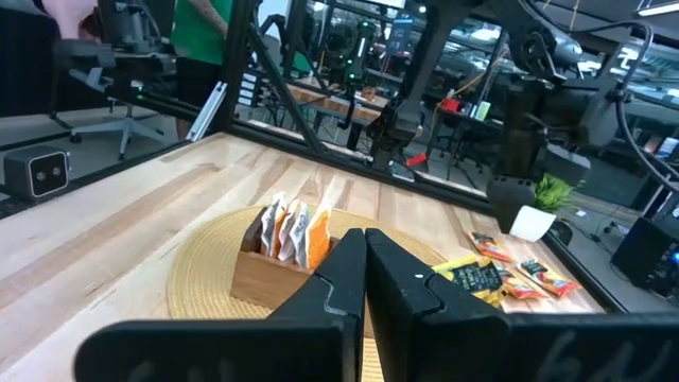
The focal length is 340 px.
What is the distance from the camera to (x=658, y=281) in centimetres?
296.1

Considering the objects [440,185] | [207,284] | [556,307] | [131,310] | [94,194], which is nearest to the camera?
[131,310]

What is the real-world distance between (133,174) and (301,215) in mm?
308

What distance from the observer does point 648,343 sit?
3.6 centimetres

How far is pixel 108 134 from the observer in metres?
2.823

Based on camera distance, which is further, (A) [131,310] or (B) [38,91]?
(B) [38,91]

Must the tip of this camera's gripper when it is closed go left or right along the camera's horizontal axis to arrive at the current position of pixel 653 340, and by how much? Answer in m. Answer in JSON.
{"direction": "right", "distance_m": 0.022}

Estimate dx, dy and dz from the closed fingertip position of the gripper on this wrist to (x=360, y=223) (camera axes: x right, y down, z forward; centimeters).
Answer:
(2.5, 3.2, 43.6)

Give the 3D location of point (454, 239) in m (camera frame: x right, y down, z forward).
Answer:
(0.199, 0.081, 0.585)

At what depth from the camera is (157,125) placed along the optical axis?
9.324ft

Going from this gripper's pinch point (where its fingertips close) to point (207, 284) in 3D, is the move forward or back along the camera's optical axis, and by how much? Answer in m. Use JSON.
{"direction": "forward", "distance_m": 0.220}

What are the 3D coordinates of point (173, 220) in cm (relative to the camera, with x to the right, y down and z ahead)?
(-19.6, 3.4, 41.0)

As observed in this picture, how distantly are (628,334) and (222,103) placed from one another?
78.0 cm

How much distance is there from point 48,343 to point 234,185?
13.04 inches

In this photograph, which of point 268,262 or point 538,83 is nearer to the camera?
point 268,262

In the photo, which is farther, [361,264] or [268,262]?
[268,262]

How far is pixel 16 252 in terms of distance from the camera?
0.986 feet

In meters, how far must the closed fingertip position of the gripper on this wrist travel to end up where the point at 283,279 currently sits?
0.209

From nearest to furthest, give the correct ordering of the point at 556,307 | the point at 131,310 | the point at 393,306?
1. the point at 393,306
2. the point at 131,310
3. the point at 556,307

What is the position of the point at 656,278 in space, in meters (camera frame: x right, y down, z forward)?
(2.761, 0.755, 2.959)

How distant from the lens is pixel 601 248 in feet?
11.670

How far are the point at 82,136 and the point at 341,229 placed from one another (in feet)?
9.787

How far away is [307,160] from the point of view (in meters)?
0.746

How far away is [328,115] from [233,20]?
1.039 meters

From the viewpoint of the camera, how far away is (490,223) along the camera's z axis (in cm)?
70.8

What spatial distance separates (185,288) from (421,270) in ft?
0.979

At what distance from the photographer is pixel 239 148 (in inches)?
27.68
